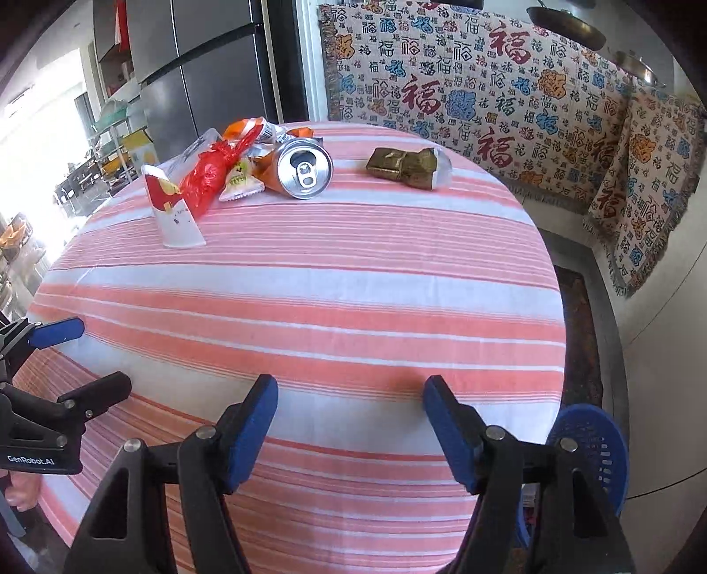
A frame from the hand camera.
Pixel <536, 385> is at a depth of 11.3 cm.
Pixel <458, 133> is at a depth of 62.8 cm.
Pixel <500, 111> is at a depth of 51.9 cm.
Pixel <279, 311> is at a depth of 15.3 cm.
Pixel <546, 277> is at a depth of 15.9 cm.
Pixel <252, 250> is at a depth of 18.9 cm.
